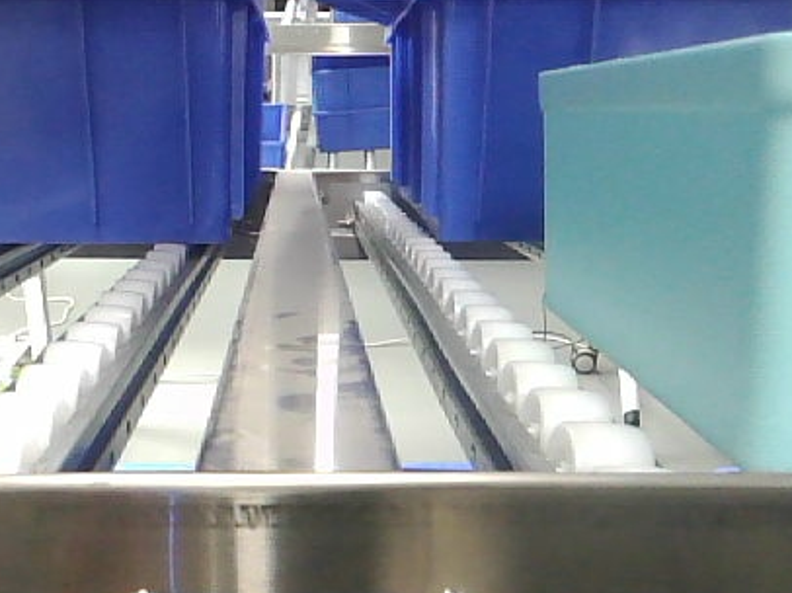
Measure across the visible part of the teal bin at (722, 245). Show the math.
Physical size ≈ 10.4 cm
Edge pixels: (722, 43), (722, 453)
Apparent size = 453 − 43 = 410 px
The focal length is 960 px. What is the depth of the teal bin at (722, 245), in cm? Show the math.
Depth = focal length × physical size ÷ apparent size = 960 × 10.4 ÷ 410 = 24.4 cm
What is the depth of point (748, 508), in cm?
19.3
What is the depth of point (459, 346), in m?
0.453
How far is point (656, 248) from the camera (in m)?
0.306
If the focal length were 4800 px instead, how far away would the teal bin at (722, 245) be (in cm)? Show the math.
Depth = focal length × physical size ÷ apparent size = 4800 × 10.4 ÷ 410 = 121.8 cm
